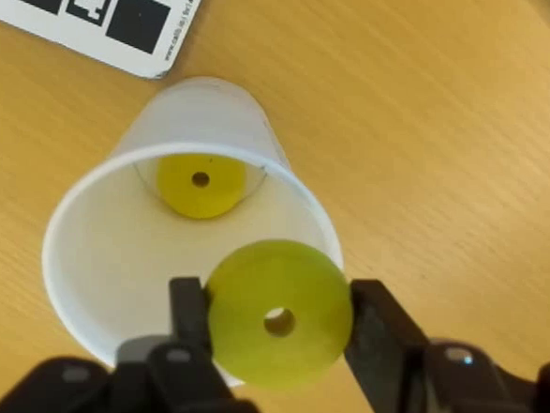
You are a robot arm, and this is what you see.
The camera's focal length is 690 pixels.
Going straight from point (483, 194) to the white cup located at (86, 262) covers 18.1 cm.
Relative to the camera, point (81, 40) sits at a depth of 26.4 cm.
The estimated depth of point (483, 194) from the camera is 31.9 cm.
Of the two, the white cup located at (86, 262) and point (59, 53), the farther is point (59, 53).
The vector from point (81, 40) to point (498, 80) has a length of 16.7 cm.
